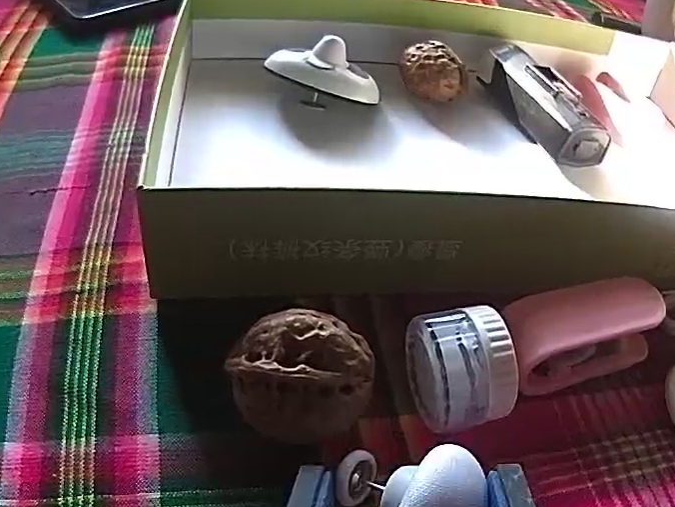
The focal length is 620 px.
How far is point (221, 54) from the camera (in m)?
0.241
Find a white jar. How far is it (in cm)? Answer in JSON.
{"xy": [462, 366], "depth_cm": 13.1}
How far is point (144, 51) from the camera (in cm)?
24.2
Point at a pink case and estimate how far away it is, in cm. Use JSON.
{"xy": [595, 328], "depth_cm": 14.9}
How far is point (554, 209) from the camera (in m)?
0.155
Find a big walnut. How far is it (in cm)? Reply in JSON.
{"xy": [301, 373], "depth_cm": 12.2}
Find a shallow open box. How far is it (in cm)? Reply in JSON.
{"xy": [410, 248], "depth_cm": 15.6}
